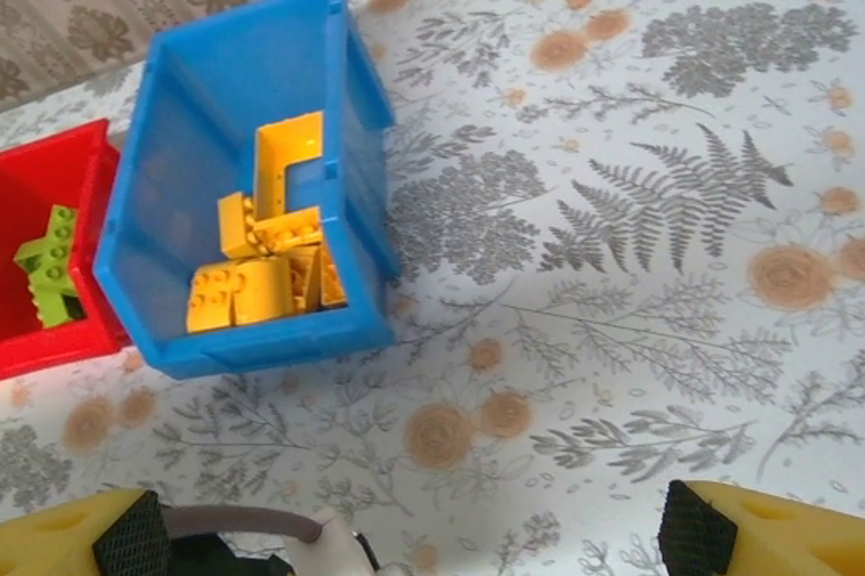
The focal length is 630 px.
Is the gripper going to be short of the blue bin located at (233, 72) even after moving 9 inches in the direction it points? Answer yes or no. Yes.
Give the horizontal offset in the image from the fingertips to the blue bin located at (233, 72). Answer in inches. Roughly is fine. Number only. Positive means right. -5
